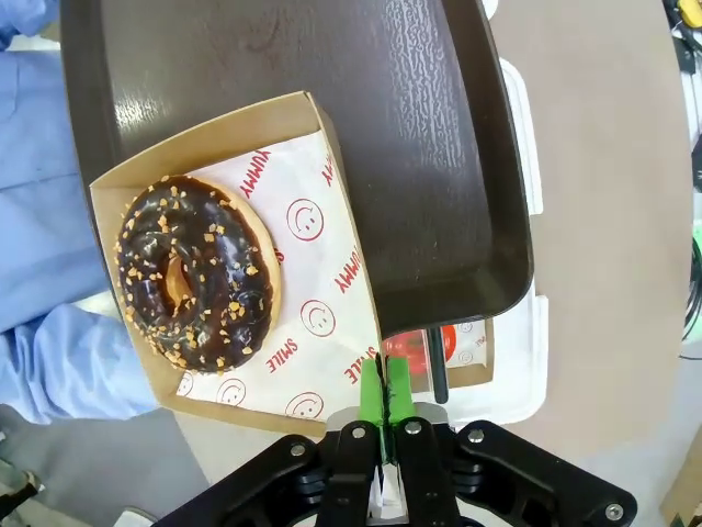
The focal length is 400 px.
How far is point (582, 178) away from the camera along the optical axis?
1.324 feet

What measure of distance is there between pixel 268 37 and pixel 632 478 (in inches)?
92.38

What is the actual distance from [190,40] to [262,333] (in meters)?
0.21

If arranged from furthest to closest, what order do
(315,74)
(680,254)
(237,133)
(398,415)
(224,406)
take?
(680,254) > (315,74) > (224,406) > (237,133) > (398,415)

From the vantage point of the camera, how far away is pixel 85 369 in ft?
1.06

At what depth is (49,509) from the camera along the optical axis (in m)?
2.63

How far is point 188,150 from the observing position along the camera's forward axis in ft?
0.50

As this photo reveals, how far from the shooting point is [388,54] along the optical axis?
0.22 meters

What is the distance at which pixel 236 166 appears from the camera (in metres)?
0.16

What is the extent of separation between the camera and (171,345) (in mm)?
158

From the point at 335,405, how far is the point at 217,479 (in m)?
2.19

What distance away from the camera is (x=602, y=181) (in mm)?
401

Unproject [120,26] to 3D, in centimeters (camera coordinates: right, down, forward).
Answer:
(-17.7, -18.5, 22.8)

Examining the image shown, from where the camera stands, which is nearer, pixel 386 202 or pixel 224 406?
pixel 224 406

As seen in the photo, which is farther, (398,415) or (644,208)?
(644,208)

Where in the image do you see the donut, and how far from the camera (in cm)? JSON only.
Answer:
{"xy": [197, 273], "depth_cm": 14.8}

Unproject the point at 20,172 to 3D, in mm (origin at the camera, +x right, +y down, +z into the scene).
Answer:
(-411, -119, 361)

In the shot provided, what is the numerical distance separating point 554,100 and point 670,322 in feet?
1.18
